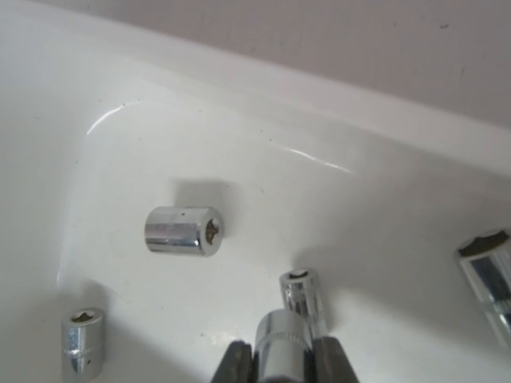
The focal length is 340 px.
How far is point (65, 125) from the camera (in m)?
0.14
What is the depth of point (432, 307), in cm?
10.8
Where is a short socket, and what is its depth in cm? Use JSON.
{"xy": [84, 340], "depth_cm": 15.0}
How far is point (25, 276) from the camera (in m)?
0.15
